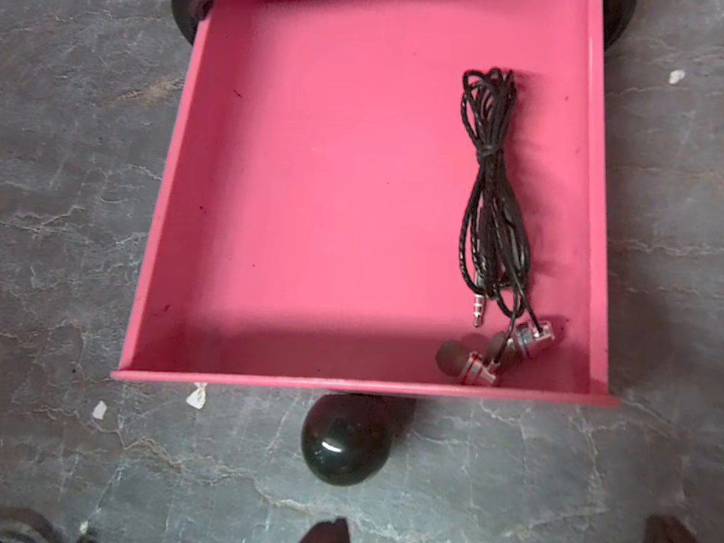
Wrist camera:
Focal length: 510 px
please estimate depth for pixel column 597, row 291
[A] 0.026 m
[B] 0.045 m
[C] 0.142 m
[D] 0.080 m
C
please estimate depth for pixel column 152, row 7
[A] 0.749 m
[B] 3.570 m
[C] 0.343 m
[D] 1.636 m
C
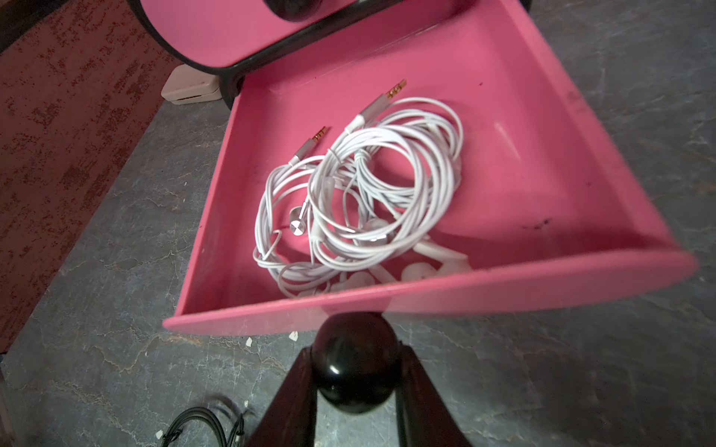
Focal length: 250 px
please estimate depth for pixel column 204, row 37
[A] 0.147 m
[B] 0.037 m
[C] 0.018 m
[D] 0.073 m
A
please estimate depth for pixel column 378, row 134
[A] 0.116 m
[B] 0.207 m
A
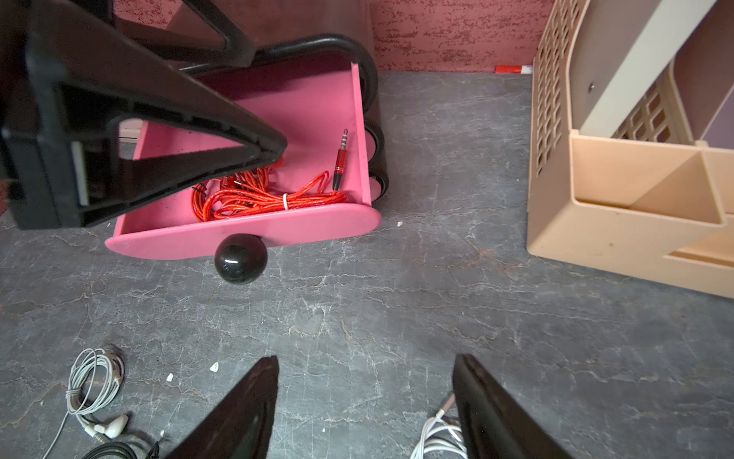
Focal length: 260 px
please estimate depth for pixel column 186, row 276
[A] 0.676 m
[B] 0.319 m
B
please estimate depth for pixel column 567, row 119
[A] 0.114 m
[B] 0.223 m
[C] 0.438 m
B
